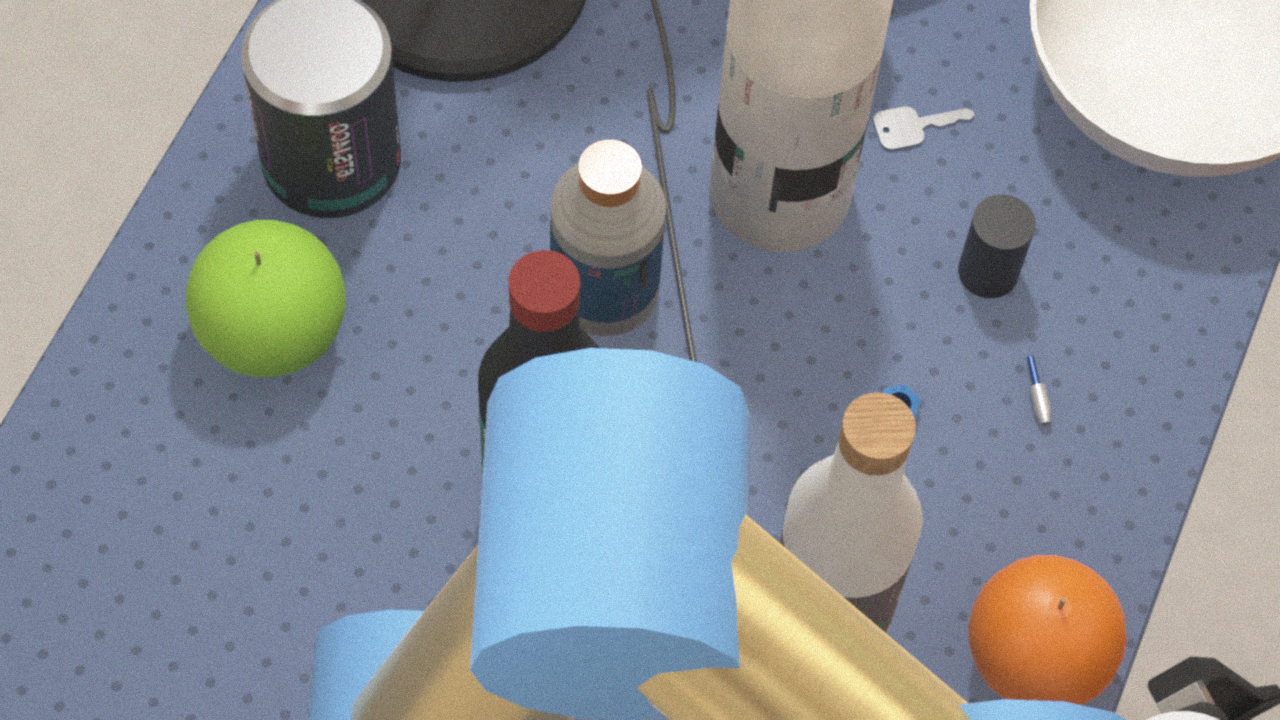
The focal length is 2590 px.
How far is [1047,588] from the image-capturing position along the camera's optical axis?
1.209m

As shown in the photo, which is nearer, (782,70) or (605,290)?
(782,70)

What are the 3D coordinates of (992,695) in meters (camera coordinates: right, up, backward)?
(0.171, -0.163, -1.256)

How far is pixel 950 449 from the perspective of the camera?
4.313 ft

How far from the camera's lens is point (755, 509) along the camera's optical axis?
1296mm

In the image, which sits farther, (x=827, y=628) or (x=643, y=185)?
(x=643, y=185)

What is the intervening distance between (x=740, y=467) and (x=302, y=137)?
46.8 cm

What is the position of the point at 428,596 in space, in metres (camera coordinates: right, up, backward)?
(-0.104, -0.116, -1.269)

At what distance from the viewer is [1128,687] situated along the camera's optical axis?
2.243 m

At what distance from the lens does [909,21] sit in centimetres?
143.2

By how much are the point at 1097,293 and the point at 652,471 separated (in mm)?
556

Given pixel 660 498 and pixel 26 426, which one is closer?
pixel 660 498

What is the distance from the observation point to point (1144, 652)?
2258mm

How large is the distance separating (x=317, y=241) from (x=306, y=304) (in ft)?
0.132

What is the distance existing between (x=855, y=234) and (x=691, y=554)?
540 mm

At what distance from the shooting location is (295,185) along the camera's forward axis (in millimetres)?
1333

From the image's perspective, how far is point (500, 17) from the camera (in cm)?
140.2
